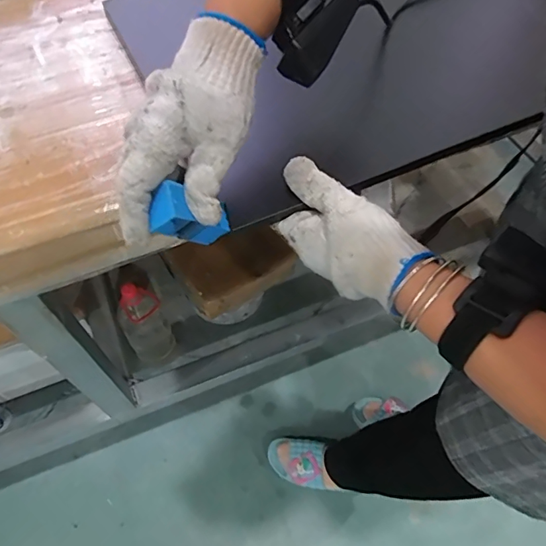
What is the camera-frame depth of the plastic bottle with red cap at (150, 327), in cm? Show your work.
Edge pixels: (127, 282), (160, 360)
Physical size across the line of sight ≈ 18.6 cm
Size in pixels = √((160 − 127)² + (360 − 282)²) = 85 px
Focal length ≈ 460 px
Distance = focal length × physical size / size in pixels = 460 × 18.6 / 85 = 100.7 cm
